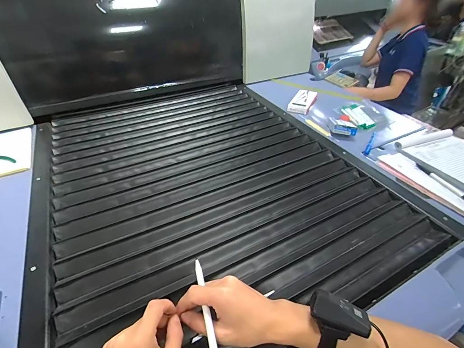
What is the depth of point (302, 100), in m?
0.967
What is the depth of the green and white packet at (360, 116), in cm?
94.8
